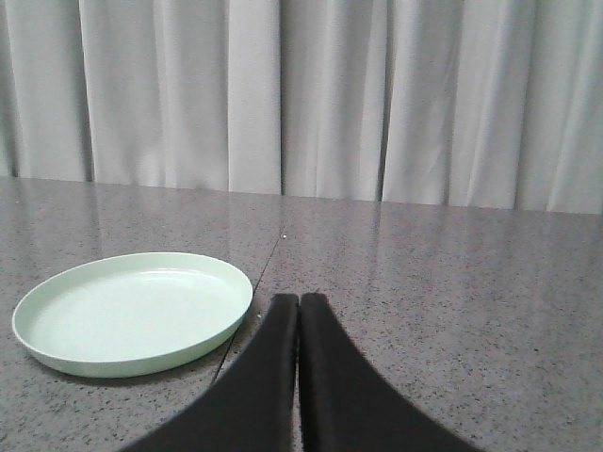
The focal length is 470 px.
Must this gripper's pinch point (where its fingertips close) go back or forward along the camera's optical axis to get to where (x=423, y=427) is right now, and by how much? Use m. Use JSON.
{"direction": "back", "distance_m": 0.056}

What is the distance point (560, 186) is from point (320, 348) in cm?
84.9

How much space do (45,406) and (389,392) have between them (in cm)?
31.8

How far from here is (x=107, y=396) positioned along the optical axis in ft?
1.066

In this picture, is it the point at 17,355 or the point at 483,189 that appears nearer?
the point at 17,355

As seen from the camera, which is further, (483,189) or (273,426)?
(483,189)

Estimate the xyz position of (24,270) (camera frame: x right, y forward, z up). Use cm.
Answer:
(-29.7, 50.5, -6.4)

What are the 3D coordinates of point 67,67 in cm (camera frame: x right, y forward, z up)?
(-40.3, 81.3, 24.8)

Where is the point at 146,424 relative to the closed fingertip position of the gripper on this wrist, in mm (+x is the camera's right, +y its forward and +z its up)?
(-99, 183, -108)

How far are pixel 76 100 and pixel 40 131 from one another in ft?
0.287

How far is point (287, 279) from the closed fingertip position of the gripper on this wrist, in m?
0.398

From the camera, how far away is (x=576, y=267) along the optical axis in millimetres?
577

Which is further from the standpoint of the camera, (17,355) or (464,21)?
(464,21)

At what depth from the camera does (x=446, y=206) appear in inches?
32.04

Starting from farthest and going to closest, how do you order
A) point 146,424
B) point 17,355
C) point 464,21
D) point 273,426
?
point 464,21 > point 17,355 > point 146,424 > point 273,426

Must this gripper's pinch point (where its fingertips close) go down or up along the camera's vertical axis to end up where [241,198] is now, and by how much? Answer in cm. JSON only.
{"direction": "up", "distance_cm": 5.2}

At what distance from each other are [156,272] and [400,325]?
25.9 cm

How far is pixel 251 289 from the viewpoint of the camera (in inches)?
17.32

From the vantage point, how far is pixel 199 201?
77.9 cm

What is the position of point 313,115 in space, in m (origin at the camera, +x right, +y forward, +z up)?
(0.021, 0.812, 0.167)

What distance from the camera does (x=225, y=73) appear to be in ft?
2.620

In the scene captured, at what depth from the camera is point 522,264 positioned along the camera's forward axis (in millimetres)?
584

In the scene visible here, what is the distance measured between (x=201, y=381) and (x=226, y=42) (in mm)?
601

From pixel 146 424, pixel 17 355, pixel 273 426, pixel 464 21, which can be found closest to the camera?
pixel 273 426

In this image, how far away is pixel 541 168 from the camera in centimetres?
80.9

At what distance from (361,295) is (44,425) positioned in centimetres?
29.8

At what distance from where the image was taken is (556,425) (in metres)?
0.319
